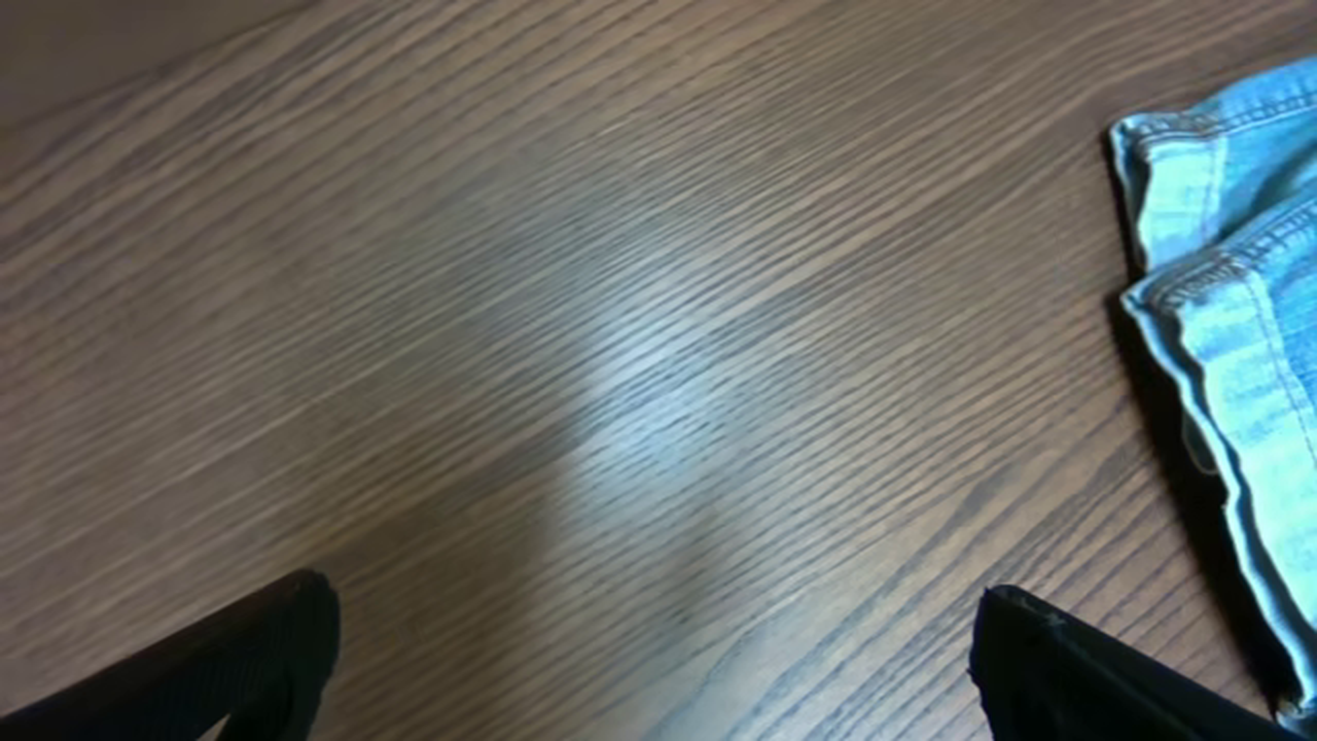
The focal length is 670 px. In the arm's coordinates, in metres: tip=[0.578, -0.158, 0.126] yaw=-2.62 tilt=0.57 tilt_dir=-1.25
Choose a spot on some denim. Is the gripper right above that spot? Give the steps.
Denim: pixel (1215, 161)
Going straight down, the gripper lands at: (609, 512)
Gap right in the picture ~ 0.226 m
Gap up in the picture ~ 0.130 m
Picture right, in the arm's axes = (cos(yaw), sin(yaw)) = (cos(-2.62), sin(-2.62)) = (-0.867, -0.498)
Picture up, in the arm's axes = (-sin(yaw), cos(yaw)) = (0.498, -0.867)
Move = gap right * picture right + gap up * picture up = 0.226 * (-0.867, -0.498) + 0.130 * (0.498, -0.867) = (-0.131, -0.225) m
Target = tip + move = (0.578, -0.158) + (-0.131, -0.225) = (0.447, -0.383) m
Distance to move = sqrt((-0.131)**2 + (-0.225)**2) = 0.260 m
Lined up (within 0.02 m)? 0.260 >= 0.02, so no
